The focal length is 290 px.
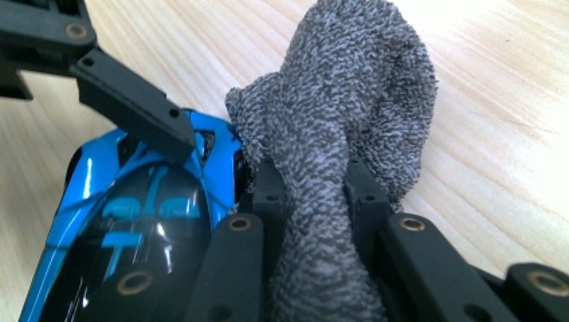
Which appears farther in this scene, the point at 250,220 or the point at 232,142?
the point at 232,142

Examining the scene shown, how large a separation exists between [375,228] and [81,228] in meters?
0.091

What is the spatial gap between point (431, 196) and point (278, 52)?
10.9 centimetres

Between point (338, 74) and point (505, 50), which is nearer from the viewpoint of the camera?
point (338, 74)

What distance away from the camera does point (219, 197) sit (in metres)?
0.098

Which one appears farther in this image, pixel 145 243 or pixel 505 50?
pixel 505 50

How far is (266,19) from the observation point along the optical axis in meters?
0.178

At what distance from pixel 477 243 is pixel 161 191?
0.119m

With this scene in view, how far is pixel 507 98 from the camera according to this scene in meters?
0.143

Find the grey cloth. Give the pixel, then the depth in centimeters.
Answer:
(348, 134), 8.2 centimeters

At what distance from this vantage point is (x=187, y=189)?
10.0 cm

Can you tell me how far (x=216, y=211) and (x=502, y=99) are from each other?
0.146 m

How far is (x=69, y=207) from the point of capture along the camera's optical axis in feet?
0.323

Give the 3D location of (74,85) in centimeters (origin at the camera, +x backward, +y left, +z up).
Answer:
(-15.9, 11.5, 4.2)

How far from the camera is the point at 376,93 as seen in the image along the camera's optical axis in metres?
0.088

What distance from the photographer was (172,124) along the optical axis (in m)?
0.090

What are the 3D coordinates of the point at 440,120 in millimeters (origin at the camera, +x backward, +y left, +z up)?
(-138, -75, 20)

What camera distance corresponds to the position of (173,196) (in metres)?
0.098
